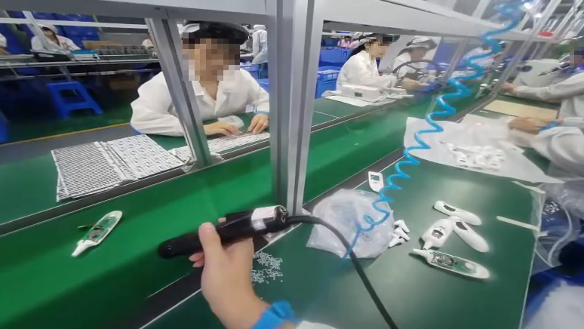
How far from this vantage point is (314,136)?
0.92 meters

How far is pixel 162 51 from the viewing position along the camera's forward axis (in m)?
0.44

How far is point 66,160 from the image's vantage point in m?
0.69

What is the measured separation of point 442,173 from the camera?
70.1 cm

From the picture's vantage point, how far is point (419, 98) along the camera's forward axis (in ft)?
5.41

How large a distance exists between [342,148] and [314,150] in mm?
107

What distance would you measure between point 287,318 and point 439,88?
227.4 cm

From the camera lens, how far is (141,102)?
815mm

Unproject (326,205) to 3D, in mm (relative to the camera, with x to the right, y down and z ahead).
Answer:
(71, 109, 477)

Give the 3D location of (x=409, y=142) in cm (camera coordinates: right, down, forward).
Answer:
(43.7, -10.9, 85.1)

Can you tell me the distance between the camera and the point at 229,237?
0.32 m

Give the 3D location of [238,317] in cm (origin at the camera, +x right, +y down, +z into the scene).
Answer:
(-5.6, 21.4, 26.4)

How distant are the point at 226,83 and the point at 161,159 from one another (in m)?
0.53

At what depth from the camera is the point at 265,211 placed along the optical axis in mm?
287

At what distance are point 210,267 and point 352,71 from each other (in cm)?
174.7

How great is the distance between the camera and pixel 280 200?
39.5cm
